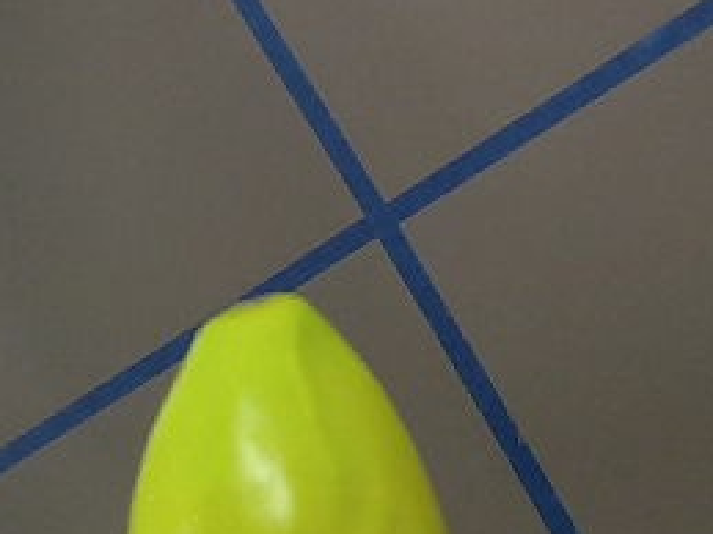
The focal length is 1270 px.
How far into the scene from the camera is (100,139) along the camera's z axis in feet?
1.839

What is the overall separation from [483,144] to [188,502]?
39.0 cm

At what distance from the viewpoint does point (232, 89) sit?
54.1cm

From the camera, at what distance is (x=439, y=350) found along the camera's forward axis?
0.518m

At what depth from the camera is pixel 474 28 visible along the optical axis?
50.9 centimetres

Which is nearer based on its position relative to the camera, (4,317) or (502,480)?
(502,480)

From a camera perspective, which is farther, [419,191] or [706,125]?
[419,191]

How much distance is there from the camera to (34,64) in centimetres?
56.9

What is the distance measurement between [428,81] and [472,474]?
0.159m

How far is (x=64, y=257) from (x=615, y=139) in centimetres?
24.6

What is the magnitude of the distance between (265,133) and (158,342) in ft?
0.341

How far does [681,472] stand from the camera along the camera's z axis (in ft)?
1.614

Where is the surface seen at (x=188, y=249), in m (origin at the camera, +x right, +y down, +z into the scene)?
(-0.073, -0.008, 0.549)

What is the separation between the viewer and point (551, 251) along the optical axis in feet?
1.652

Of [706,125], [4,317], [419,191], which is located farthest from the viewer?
[4,317]

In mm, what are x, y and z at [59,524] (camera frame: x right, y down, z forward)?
(-135, 117, 572)

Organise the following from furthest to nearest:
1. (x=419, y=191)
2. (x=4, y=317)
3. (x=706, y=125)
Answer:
(x=4, y=317) → (x=419, y=191) → (x=706, y=125)

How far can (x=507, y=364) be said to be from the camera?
20.08 inches

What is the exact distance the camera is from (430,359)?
51.9 centimetres

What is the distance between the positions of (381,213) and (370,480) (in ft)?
1.284

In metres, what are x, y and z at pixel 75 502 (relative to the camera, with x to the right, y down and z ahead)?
(-0.127, 0.107, 0.569)

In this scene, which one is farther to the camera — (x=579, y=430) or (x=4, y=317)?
(x=4, y=317)

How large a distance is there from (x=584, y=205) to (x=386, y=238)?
0.080m
